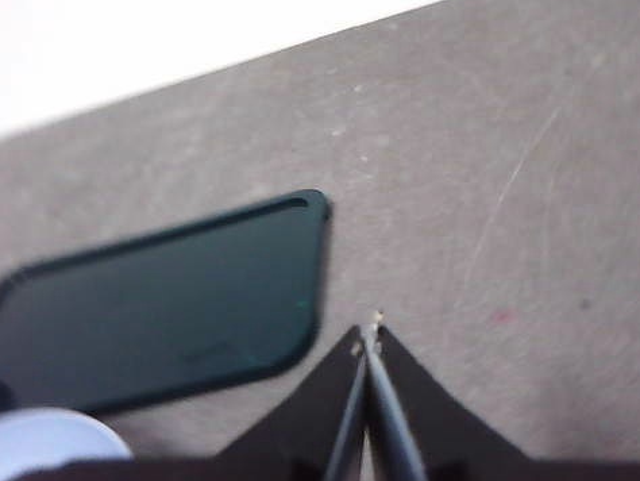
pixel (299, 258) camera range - 0.363 m
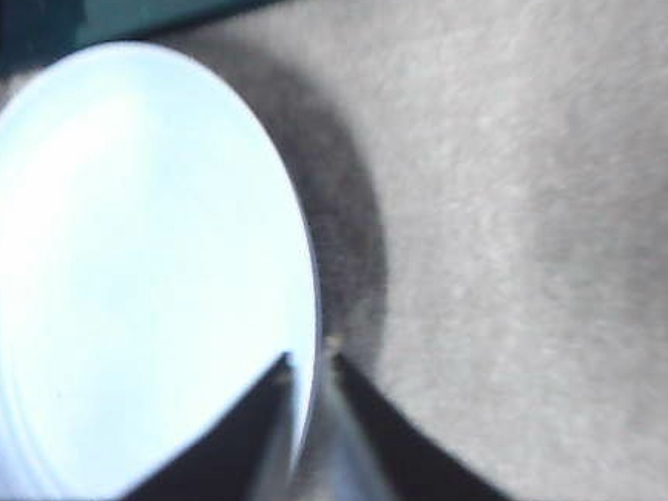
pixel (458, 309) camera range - 0.198 m
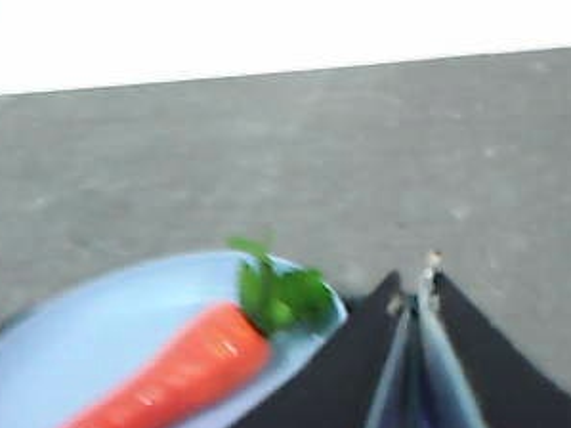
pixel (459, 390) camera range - 0.094 m
